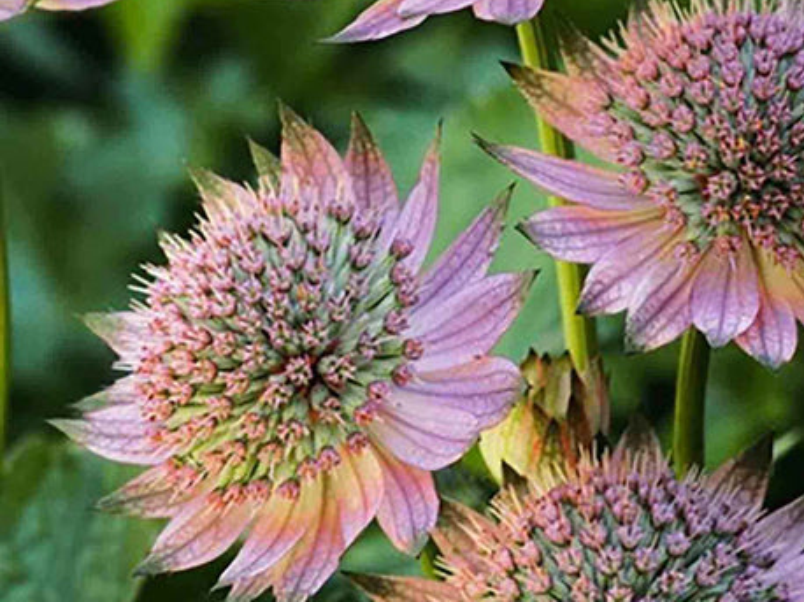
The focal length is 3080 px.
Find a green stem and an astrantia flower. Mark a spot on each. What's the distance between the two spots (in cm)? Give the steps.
Green stem: at (559, 148), depth ≈ 19.1 cm
Astrantia flower: at (753, 178), depth ≈ 18.4 cm
Difference across the image ≈ 1.2 cm
Depth difference = 19.1 − 18.4 = 0.7 cm
Total distance = √(difference across the image² + depth difference²) = √(1.2² + 0.7²) = 1.4 cm
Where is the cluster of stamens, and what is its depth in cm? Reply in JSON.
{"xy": [757, 125], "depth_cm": 18.4}
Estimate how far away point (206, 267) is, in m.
0.18
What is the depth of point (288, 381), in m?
0.18
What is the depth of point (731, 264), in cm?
18.4
